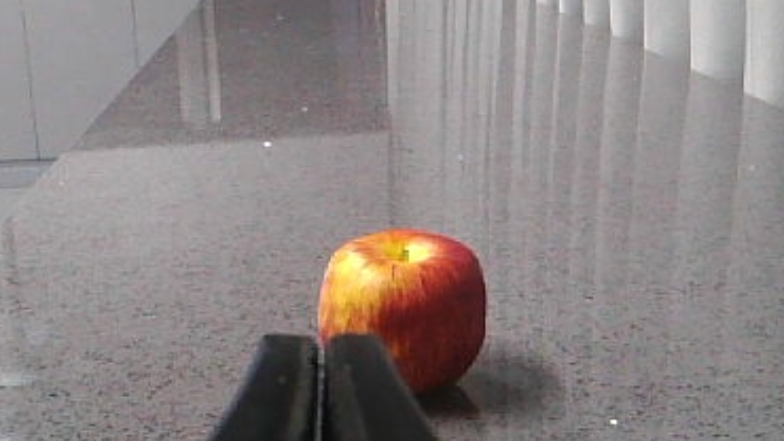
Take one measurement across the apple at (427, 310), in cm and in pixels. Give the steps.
Actual size ≈ 7.2 cm
Opposite edges: (329, 259), (483, 340)
Apparent size = sqrt((483 - 329)^2 + (340 - 259)^2) = 174 px
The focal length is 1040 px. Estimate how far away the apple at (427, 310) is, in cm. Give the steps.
Distance from the camera = focal length * actual size / apparent size = 1040 * 7.2 / 174 = 43.0 cm
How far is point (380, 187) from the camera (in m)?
0.769
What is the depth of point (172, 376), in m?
0.476
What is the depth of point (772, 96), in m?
1.006
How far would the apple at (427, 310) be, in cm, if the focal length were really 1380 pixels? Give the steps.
Distance from the camera = focal length * actual size / apparent size = 1380 * 7.2 / 174 = 57.1 cm
